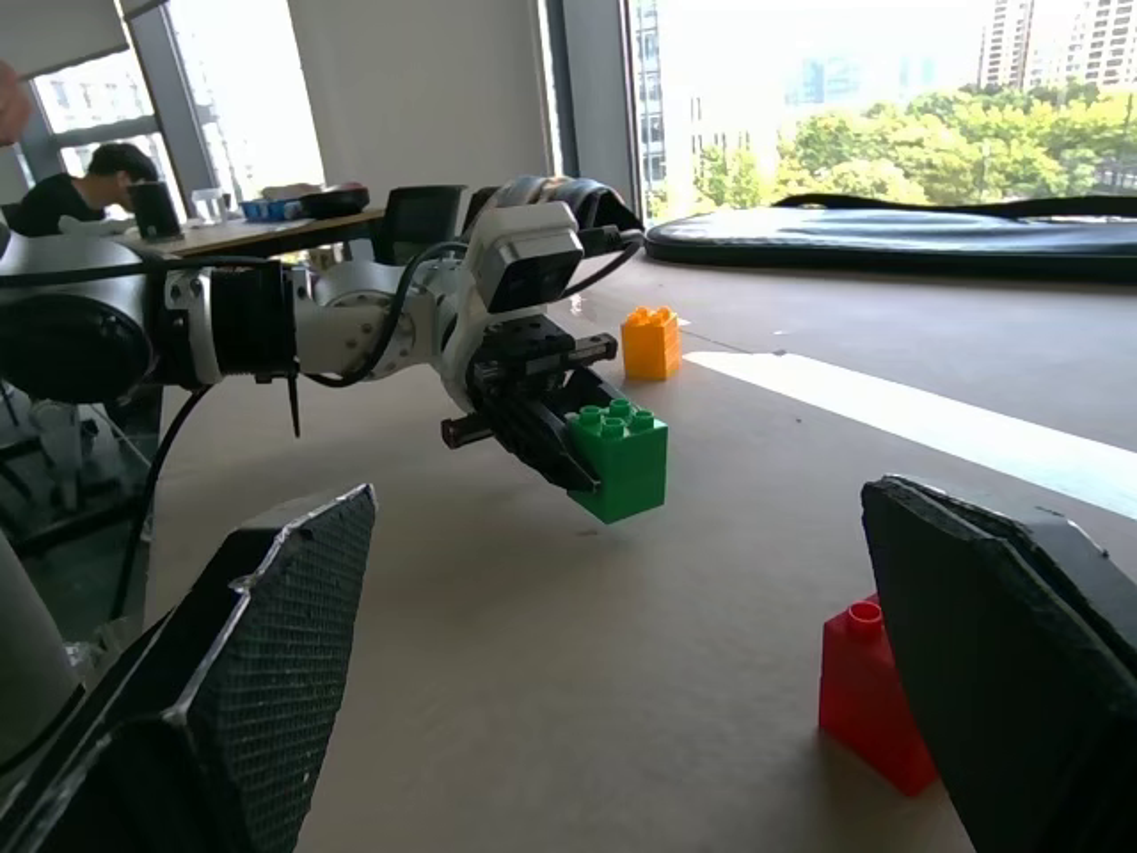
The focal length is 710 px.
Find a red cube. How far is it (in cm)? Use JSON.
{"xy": [855, 676], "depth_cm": 17.9}
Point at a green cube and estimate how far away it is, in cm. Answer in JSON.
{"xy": [622, 439], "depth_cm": 29.0}
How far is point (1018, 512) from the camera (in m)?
0.076
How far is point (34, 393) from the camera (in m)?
0.318
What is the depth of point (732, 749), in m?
0.199
